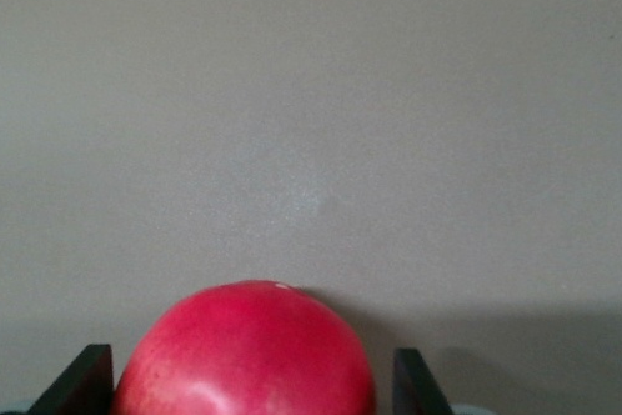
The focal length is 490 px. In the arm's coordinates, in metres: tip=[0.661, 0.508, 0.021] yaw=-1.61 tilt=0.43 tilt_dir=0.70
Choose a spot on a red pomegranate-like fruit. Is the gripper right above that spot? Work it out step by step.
Red pomegranate-like fruit: at (242, 380)
Going straight down, the gripper lands at: (258, 359)
Error right in the image ~ 0.011 m, after correcting for the viewing angle (in raw pixels, the point is left of the landing spot)
Error up in the image ~ 0.001 m
Image right, in the arm's axes = (cos(yaw), sin(yaw)) = (cos(-1.61), sin(-1.61)) = (-0.039, -0.999)
Image up, in the arm's axes = (-sin(yaw), cos(yaw)) = (0.999, -0.039)
Move = error right * image right + error up * image up = 0.011 * (-0.039, -0.999) + 0.001 * (0.999, -0.039) = (0.001, -0.011) m
New position = tip + move = (0.661, 0.508) + (0.001, -0.011) = (0.662, 0.497) m
Length of the move = sqrt(0.001**2 + (-0.011)**2) = 0.011 m
Lined up (within 0.02 m)? 0.011 < 0.02, so yes
